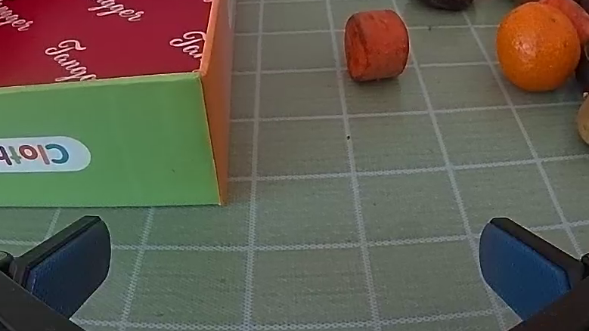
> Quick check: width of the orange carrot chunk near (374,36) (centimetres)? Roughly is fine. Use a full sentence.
In reality, the orange carrot chunk near (374,36) is 3 cm wide.
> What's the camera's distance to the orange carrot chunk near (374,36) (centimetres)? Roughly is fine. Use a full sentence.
The z-distance from the camera to the orange carrot chunk near (374,36) is 23 cm.
